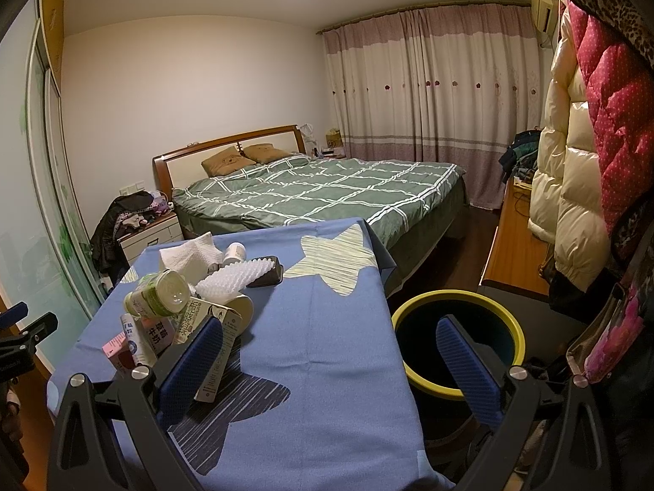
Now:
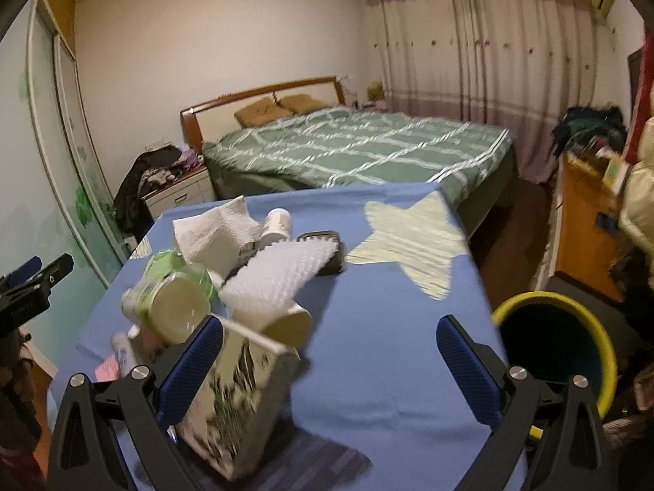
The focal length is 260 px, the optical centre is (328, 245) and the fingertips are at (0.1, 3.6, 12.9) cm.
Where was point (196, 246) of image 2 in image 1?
[178, 266]
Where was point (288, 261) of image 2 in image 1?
[239, 271]
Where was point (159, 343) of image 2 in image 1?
[157, 321]
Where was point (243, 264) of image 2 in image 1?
[209, 274]
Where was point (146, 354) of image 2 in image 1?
[145, 331]
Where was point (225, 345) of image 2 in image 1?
[199, 311]
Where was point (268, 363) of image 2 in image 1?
[222, 315]
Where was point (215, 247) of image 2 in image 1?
[191, 266]
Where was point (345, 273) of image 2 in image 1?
[281, 283]
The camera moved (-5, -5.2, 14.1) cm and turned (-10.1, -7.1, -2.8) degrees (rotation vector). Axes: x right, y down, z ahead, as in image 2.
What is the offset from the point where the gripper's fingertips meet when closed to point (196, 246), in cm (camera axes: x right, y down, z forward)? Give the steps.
In image 1: (178, 266)
Lens distortion: too large to triangulate
Estimated depth ≈ 31.3 cm
Right of the camera ≈ -17.5 cm
Down from the camera ≈ 0.1 cm
Offset = (right, down, depth) - fingertips = (-17.5, 0.1, 31.3) - (0.1, 3.6, 12.9) = (-17.6, -3.5, 18.4) cm
Would closing now pinch that exact spot? no
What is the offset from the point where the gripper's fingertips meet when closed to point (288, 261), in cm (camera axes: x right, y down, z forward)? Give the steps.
In image 1: (239, 271)
Lens distortion: small
Without the rotation = (239, 271) rotated by (10.1, 7.1, 2.8) degrees = (274, 221)
Shift in y = 221 - 261 = -40 px
Pixels from centre = 221 - 245 = -24 px
Depth = (focal length · move down - pixels from centre · move ahead) / shift = (260 · (-5.2) - (-24) · 14.1) / (-40) = (-1352 - (-338.4)) / (-40) = -1013.6 / (-40) = 25.3 cm
Right of the camera = (x - centre x) · depth / focal length = (288 - 328) · 25.3 / 260 = -3.9 cm
Down from the camera = (y - centre y) · depth / focal length = (261 - 245) · 25.3 / 260 = 1.6 cm
Offset = (right, down, depth) - fingertips = (-3.9, 1.6, 25.3) - (0.1, 3.6, 12.9) = (-4.0, -2.0, 12.4) cm
Would closing now pinch that exact spot? no
